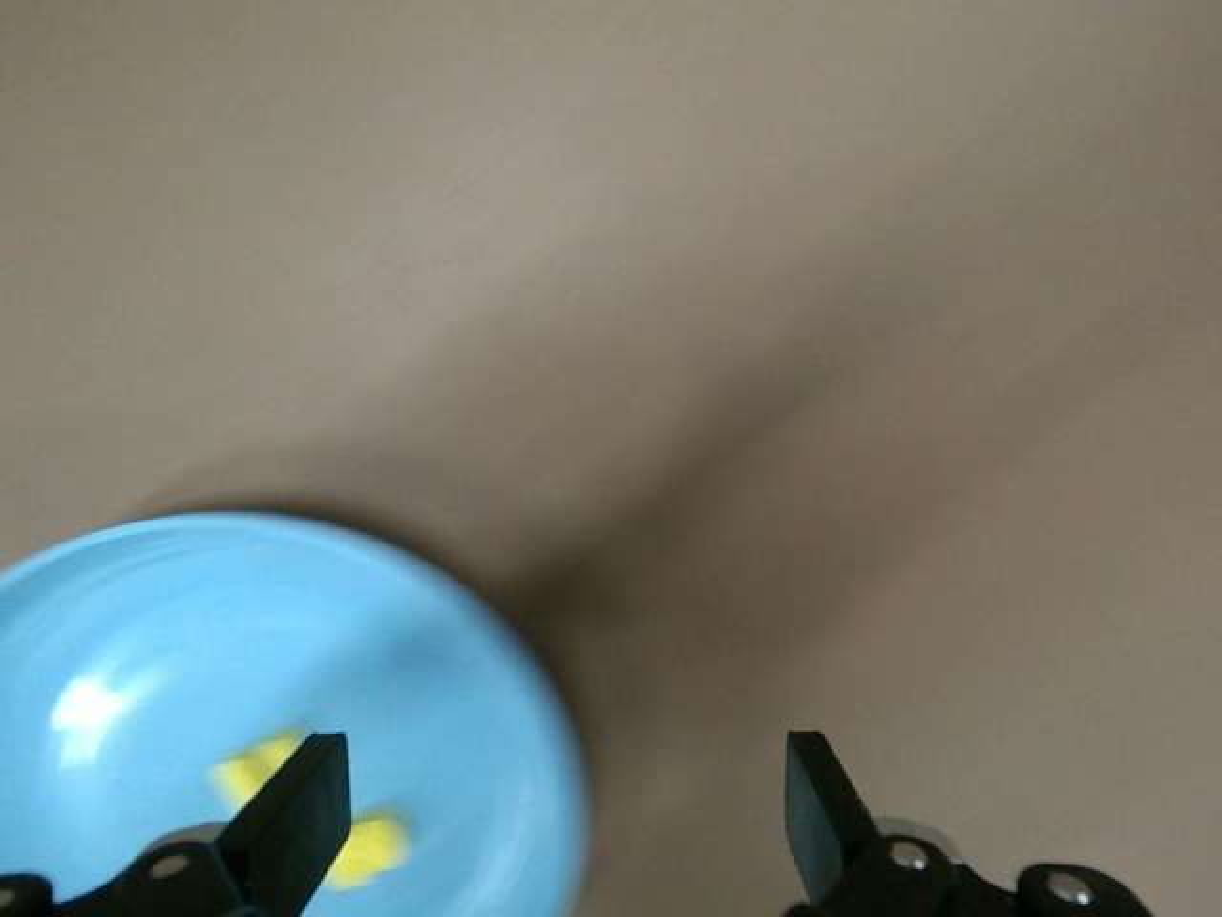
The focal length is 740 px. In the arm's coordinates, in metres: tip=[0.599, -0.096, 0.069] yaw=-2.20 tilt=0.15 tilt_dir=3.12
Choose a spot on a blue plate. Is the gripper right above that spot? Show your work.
Blue plate: pixel (176, 648)
Spot straight below the gripper: (564, 611)
Offset right in the image ~ -0.118 m
Offset up in the image ~ -0.002 m
Image right, in the arm's axes = (cos(yaw), sin(yaw)) = (cos(-2.20), sin(-2.20)) = (-0.589, -0.808)
Image up, in the arm's axes = (-sin(yaw), cos(yaw)) = (0.808, -0.589)
Move = offset right * image right + offset up * image up = -0.118 * (-0.589, -0.808) + (-0.002) * (0.808, -0.589) = (0.068, 0.097) m
Goal = tip + move = (0.599, -0.096) + (0.068, 0.097) = (0.667, 0.001) m
Length of the move = sqrt(0.068**2 + 0.097**2) = 0.118 m
Lined up (within 0.02 m)? 0.118 >= 0.02, so no
